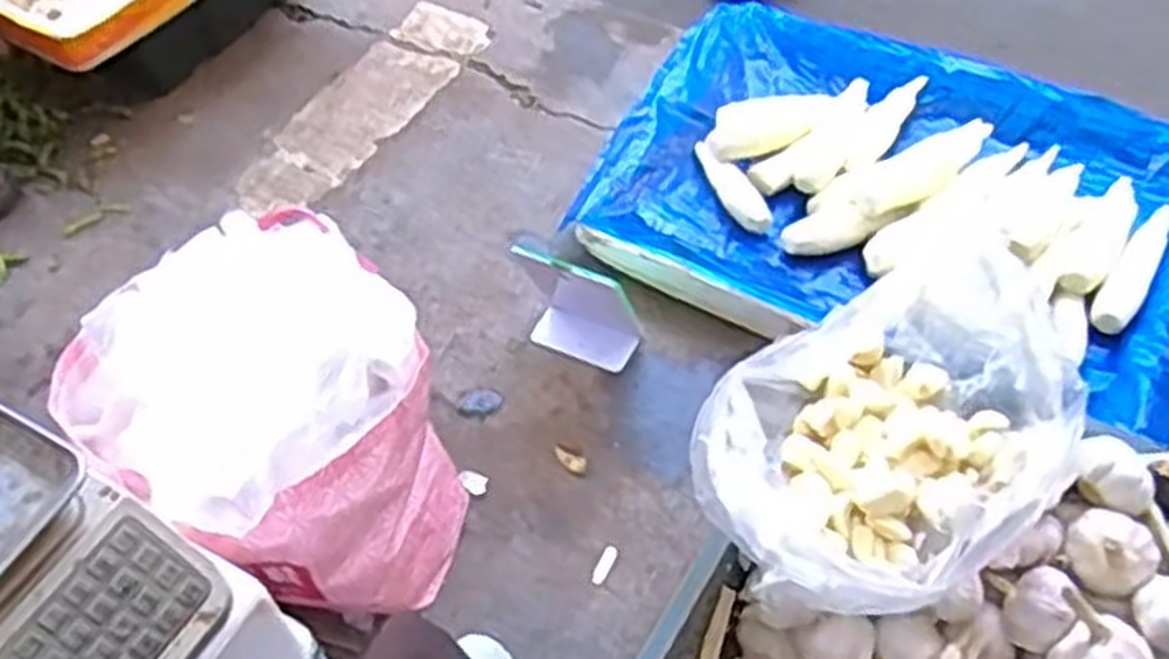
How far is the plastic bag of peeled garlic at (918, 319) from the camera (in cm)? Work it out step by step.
Edge pixels: (709, 520), (1050, 308)
Physical size ~ 25.6 cm
Size in pixels = sqrt((1050 - 709)**2 + (520 - 308)**2) = 402 px
Focal length ~ 1080 px
Depth = focal length * physical size / size in pixels = 1080 * 25.6 / 402 = 68.8 cm
